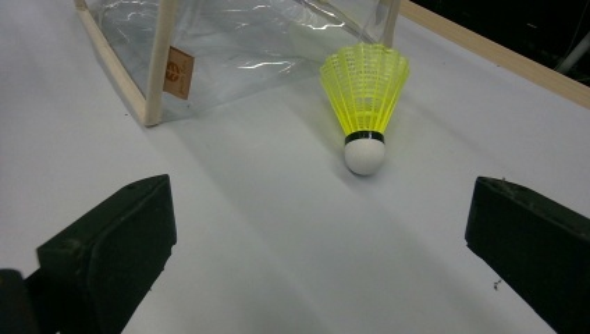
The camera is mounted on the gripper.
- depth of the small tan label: 0.199 metres
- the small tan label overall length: 0.029 metres
